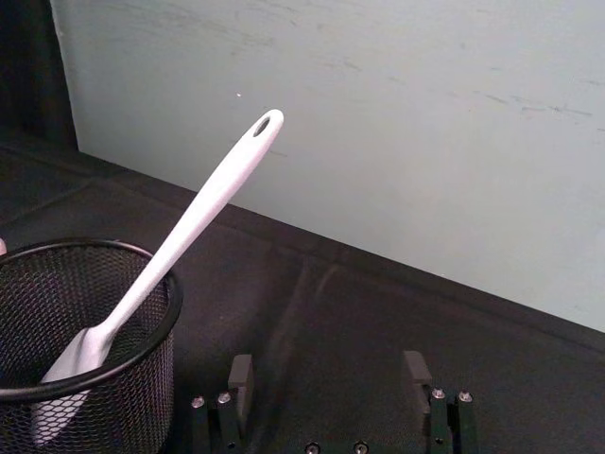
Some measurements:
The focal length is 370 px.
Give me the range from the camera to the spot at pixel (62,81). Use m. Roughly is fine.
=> 0.78
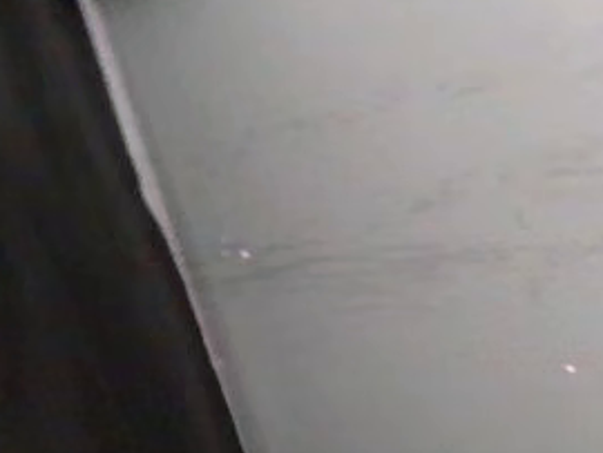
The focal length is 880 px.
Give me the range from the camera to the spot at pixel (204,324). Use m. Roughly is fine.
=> 0.98
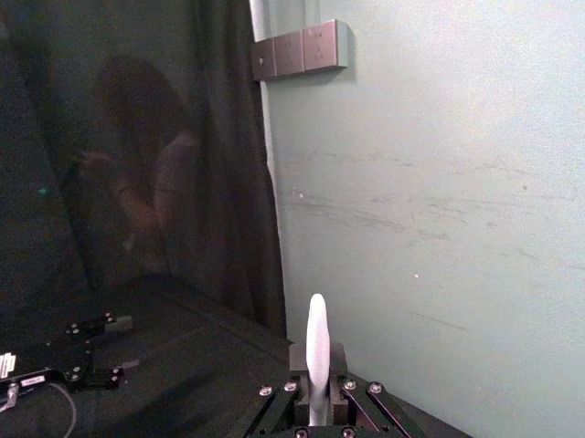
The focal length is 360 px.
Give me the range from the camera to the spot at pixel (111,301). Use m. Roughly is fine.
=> 0.83
